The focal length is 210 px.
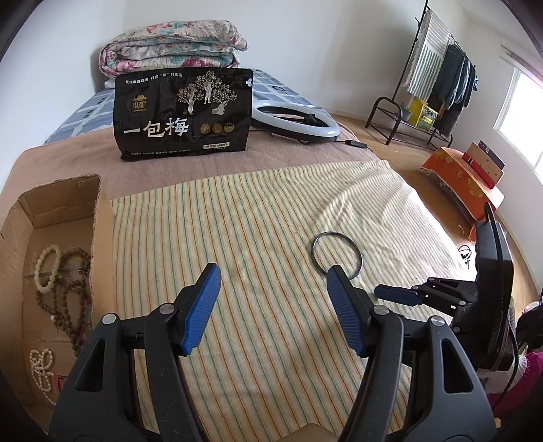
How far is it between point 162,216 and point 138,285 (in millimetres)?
92

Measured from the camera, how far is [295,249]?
23.8 centimetres

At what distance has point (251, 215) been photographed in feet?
0.852

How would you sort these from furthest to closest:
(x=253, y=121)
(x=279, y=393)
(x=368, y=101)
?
(x=368, y=101) → (x=253, y=121) → (x=279, y=393)

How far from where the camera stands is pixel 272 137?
428mm

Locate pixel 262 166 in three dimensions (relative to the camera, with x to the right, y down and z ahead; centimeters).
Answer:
(-1.7, -8.0, 34.6)

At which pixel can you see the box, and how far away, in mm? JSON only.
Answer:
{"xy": [102, 218], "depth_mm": 156}

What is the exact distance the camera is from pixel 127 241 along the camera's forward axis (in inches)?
7.66

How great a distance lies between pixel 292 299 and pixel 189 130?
28.7cm

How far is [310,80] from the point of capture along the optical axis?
1.486m

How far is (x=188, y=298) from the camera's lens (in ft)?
0.264

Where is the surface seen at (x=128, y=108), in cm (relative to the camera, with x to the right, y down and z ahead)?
(-22.5, -16.5, 24.0)

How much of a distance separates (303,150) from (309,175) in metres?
0.094

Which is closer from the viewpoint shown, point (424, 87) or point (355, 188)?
point (355, 188)

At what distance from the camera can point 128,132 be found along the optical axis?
0.257 meters

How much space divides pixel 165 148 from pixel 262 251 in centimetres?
23.5

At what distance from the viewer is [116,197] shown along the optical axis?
23.4 cm

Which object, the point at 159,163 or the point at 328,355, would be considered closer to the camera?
the point at 328,355
